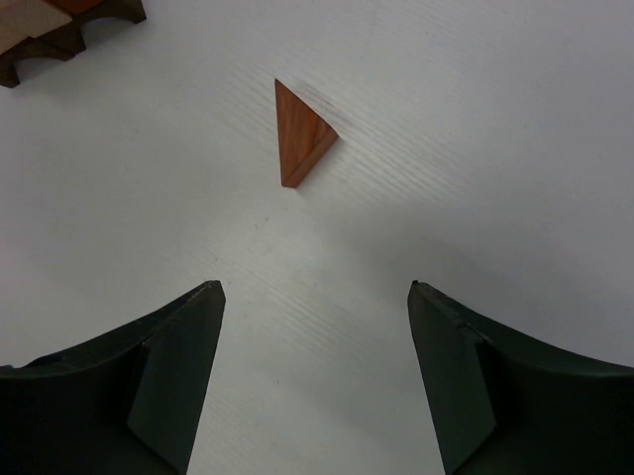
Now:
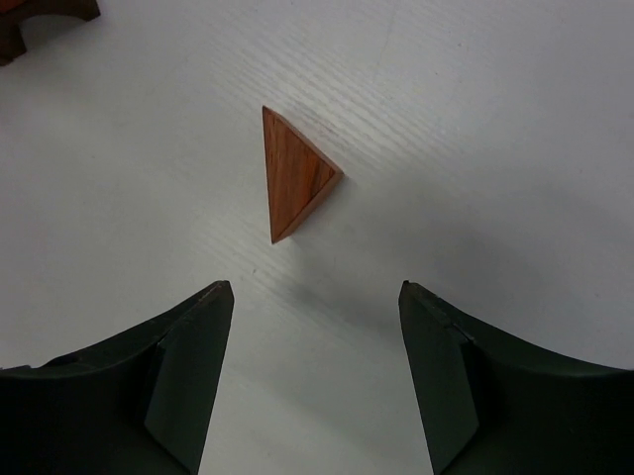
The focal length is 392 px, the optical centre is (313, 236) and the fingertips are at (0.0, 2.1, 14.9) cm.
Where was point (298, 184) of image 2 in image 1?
[302, 137]
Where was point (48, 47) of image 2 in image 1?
[103, 45]
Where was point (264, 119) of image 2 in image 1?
[276, 88]
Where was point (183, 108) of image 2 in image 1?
[211, 88]
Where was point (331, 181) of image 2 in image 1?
[328, 137]
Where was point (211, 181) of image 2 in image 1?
[232, 144]
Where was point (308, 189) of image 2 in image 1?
[310, 141]
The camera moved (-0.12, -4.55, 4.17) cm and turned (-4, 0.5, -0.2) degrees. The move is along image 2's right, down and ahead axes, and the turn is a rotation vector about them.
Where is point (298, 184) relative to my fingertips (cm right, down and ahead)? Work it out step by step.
Same point in image 1: (302, 137)
Lens distortion: small
Without the rotation = (302, 137) rotated by (4, -0.5, 0.2) degrees = (299, 107)
Disparity in y = 107 - 184 = -77 px
Pixels from centre = 107 - 236 = -129 px
Depth = (focal length * move down - pixels from centre * move ahead) / disparity = (392 * (-4.55) - (-129) * 4.17) / (-77) = (-1783.6 - (-537.93)) / (-77) = -1245.67 / (-77) = 16.2 cm
Right of the camera = (x - centre x) * depth / focal length = (298 - 313) * 16.2 / 392 = -0.6 cm
Down from the camera = (y - centre y) * depth / focal length = (184 - 236) * 16.2 / 392 = -2.1 cm
Offset = (right, down, depth) - fingertips = (-0.6, -2.1, 16.2) - (0.0, 2.1, 14.9) = (-0.6, -4.2, 1.3) cm
Would the fingertips close on that exact spot? no
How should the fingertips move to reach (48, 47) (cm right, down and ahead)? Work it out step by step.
Same point in image 1: (103, 45)
Lens distortion: small
Without the rotation = (103, 45) rotated by (4, -0.5, 0.2) degrees = (91, 8)
Disparity in x = 91 - 48 = 43 px
Pixels from centre = 91 - 313 = -222 px
Depth = (focal length * move right - pixels from centre * move ahead) / disparity = (392 * (-0.12) - (-222) * 4.17) / 43 = (-47.04 - (-925.74)) / 43 = 878.7 / 43 = 20.4 cm
Right of the camera ≈ -14.0 cm
Down from the camera ≈ -10.0 cm
Offset = (right, down, depth) - fingertips = (-14.0, -10.0, 20.4) - (0.0, 2.1, 14.9) = (-14.0, -12.1, 5.5) cm
Would the fingertips close on that exact spot? no
